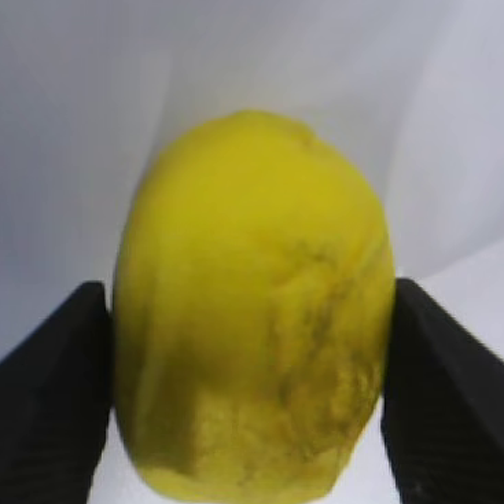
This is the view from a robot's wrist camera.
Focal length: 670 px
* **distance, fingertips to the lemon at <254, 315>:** 2.5 centimetres
